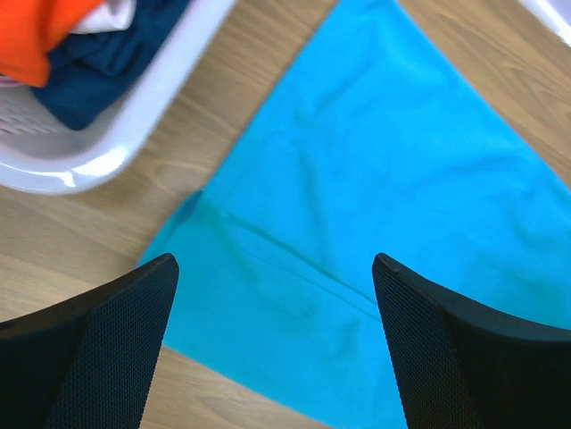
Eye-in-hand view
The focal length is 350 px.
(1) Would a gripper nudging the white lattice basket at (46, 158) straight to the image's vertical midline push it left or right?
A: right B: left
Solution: A
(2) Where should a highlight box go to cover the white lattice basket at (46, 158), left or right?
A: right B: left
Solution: B
